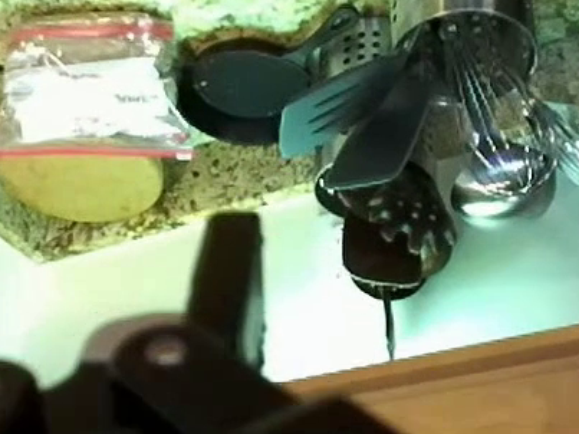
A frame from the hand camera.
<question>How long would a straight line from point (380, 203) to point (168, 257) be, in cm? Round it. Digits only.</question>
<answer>41</answer>
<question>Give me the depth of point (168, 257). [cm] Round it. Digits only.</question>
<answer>125</answer>
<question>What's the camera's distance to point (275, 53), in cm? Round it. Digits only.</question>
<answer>108</answer>
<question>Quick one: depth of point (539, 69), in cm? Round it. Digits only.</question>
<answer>105</answer>
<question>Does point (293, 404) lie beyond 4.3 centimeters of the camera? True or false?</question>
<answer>true</answer>
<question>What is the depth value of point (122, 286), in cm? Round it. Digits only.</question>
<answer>126</answer>
